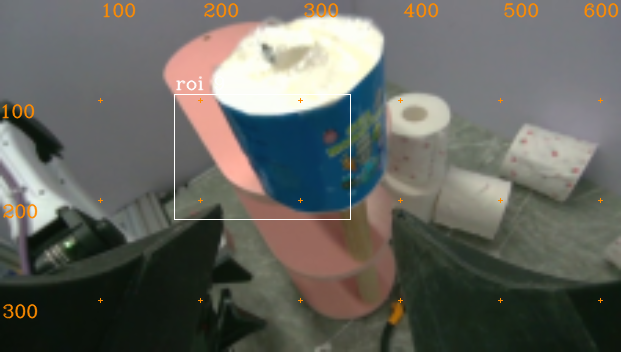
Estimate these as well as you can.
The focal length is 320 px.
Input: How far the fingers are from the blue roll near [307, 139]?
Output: about 51 mm
